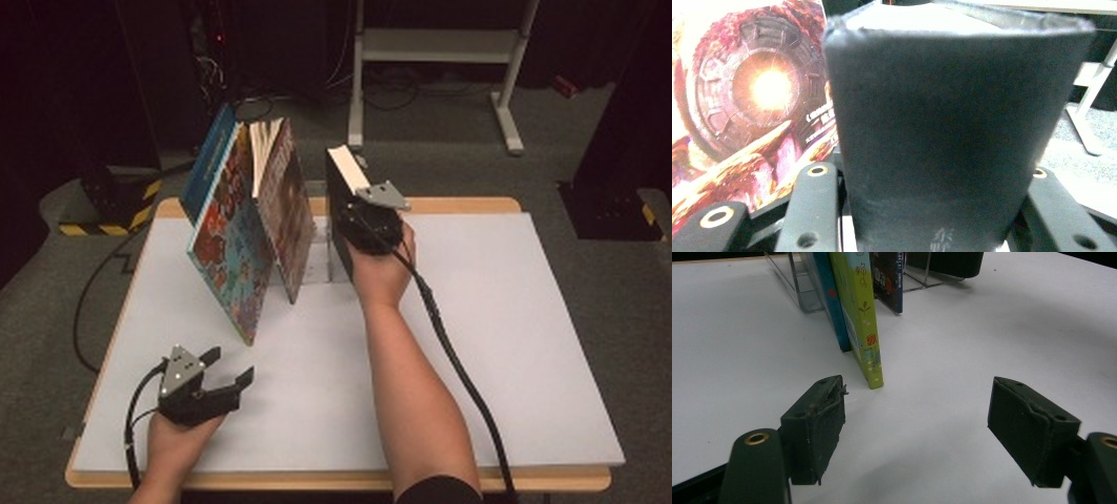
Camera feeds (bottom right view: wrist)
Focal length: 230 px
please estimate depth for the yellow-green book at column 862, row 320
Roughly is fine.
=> 12 centimetres.
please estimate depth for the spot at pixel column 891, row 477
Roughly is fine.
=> 12 centimetres.
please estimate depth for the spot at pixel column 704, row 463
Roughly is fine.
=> 12 centimetres.
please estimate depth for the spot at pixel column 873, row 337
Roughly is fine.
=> 13 centimetres.
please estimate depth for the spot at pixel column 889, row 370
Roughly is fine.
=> 18 centimetres.
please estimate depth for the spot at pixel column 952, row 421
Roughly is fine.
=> 15 centimetres.
